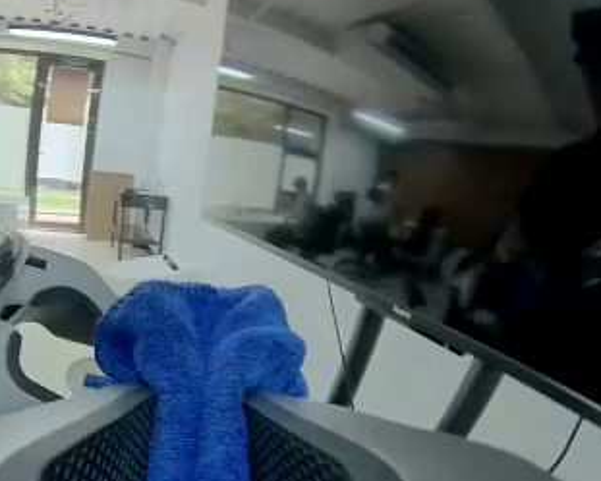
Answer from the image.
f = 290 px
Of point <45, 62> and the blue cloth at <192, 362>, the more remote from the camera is point <45, 62>.
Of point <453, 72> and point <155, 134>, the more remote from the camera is point <155, 134>.
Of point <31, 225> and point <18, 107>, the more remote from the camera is point <31, 225>.
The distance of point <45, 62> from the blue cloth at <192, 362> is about 14.0 ft.
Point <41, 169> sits 8.6 ft from the camera.
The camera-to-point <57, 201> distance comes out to 9.3 ft.
